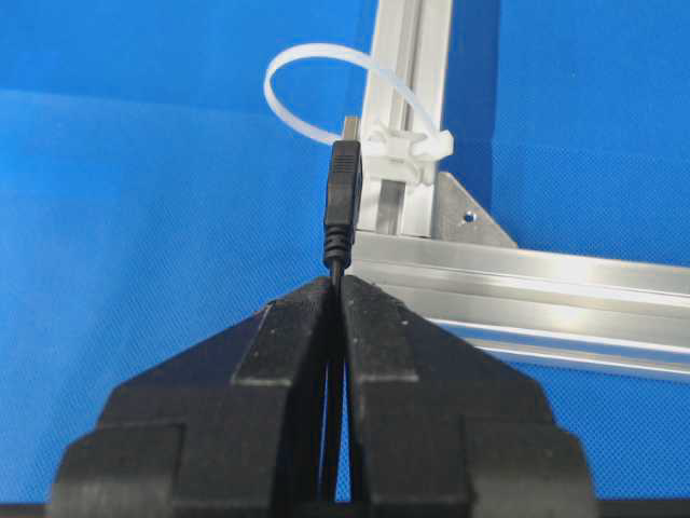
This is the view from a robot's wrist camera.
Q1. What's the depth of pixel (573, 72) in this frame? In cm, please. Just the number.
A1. 29

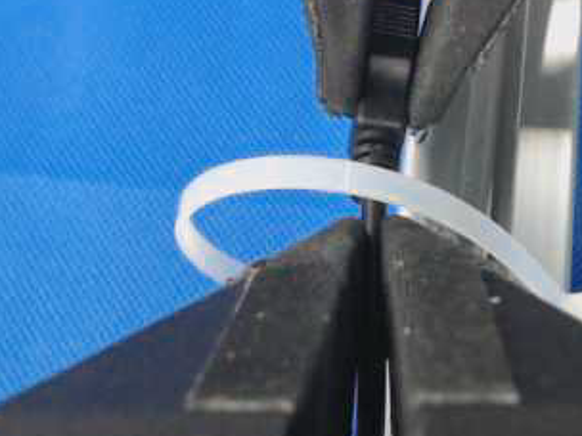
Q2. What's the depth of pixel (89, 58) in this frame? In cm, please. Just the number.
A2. 25

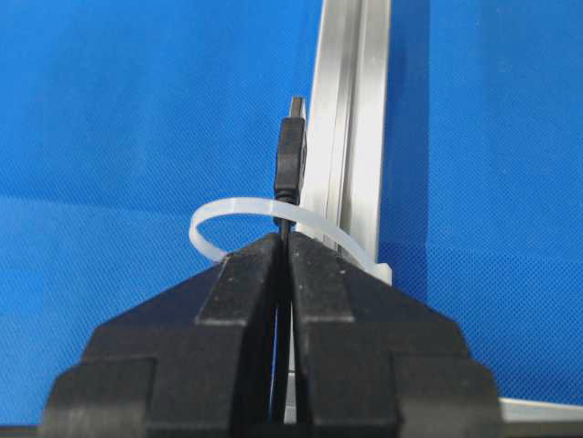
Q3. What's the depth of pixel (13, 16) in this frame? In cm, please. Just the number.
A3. 29

